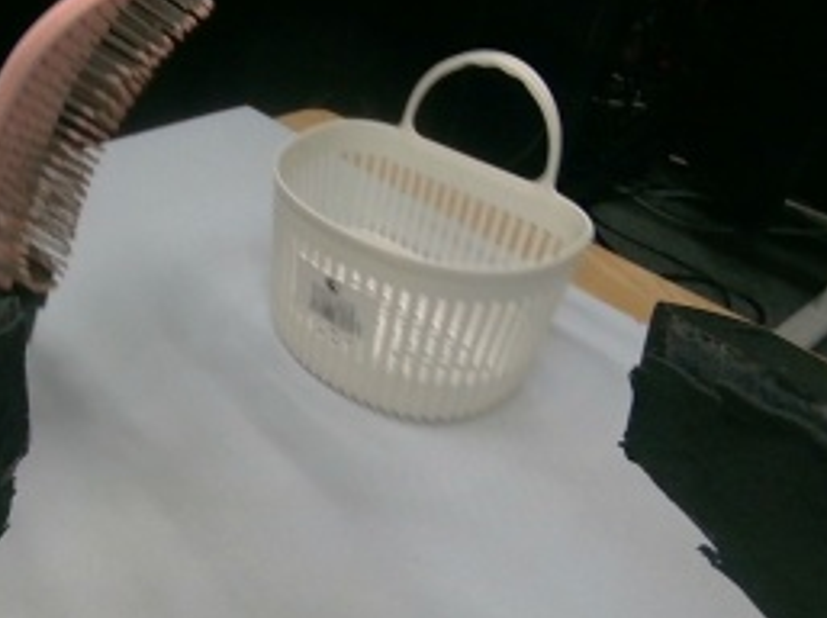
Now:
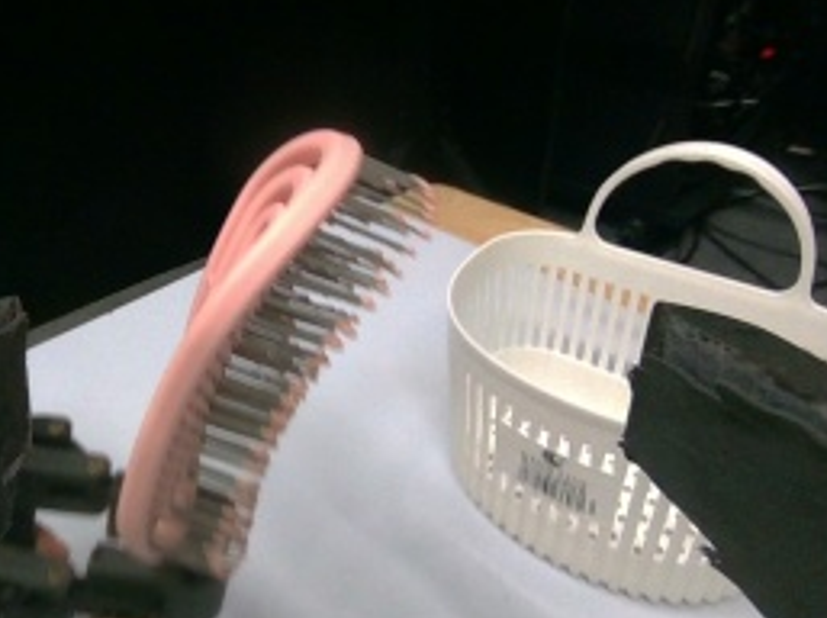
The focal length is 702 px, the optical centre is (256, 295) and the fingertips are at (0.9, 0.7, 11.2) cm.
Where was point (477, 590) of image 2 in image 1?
[267, 401]
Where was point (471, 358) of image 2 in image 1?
[285, 204]
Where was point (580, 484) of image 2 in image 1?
[351, 308]
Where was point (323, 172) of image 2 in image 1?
out of view
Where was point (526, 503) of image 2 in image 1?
[316, 333]
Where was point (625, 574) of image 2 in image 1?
[381, 391]
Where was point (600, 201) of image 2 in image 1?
[416, 98]
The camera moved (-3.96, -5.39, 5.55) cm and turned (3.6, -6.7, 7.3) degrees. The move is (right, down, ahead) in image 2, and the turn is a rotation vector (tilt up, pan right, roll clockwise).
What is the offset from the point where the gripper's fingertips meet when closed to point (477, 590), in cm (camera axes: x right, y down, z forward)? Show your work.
Match in image 1: (267, 401)
Lens distortion: small
With the camera's turn undone = (267, 401) rotated by (-3.6, 6.7, -7.3) degrees = (367, 440)
Parallax in y = 440 − 590 = -150 px
Pixels from centre = 440 − 295 = 145 px
Depth = (focal length × move down − pixels from centre × move ahead) ÷ parallax = (702 × (-5.39) − 145 × 5.55) ÷ (-150) = (-3783.78 − 804.75) ÷ (-150) = -4588.53 ÷ (-150) = 30.6 cm
Right of the camera = (x − centre x) × depth ÷ focal length = (477 − 256) × 30.6 ÷ 702 = 9.6 cm
Down from the camera = (y − centre y) × depth ÷ focal length = (590 − 295) × 30.6 ÷ 702 = 12.9 cm
From the fingertips = (right, down, depth) − fingertips = (9.6, 12.9, 30.6) − (0.9, 0.7, 11.2) = (8.7, 12.2, 19.4) cm
Between the fingers? no
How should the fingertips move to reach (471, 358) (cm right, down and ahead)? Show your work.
Match in image 1: (285, 204)
Lens distortion: small
With the camera's turn undone = (285, 204) rotated by (-3.6, 6.7, -7.3) degrees = (358, 240)
Parallax in y = 240 − 358 = -118 px
Pixels from centre = 240 − 295 = -55 px
Depth = (focal length × move down − pixels from centre × move ahead) ÷ parallax = (702 × (-5.39) − (-55) × 5.55) ÷ (-118) = (-3783.78 − (-305.25)) ÷ (-118) = -3478.53 ÷ (-118) = 29.5 cm
Right of the camera = (x − centre x) × depth ÷ focal length = (471 − 256) × 29.5 ÷ 702 = 9.0 cm
Down from the camera = (y − centre y) × depth ÷ focal length = (358 − 295) × 29.5 ÷ 702 = 2.6 cm
From the fingertips = (right, down, depth) − fingertips = (9.0, 2.6, 29.5) − (0.9, 0.7, 11.2) = (8.1, 1.9, 18.3) cm
Between the fingers? no
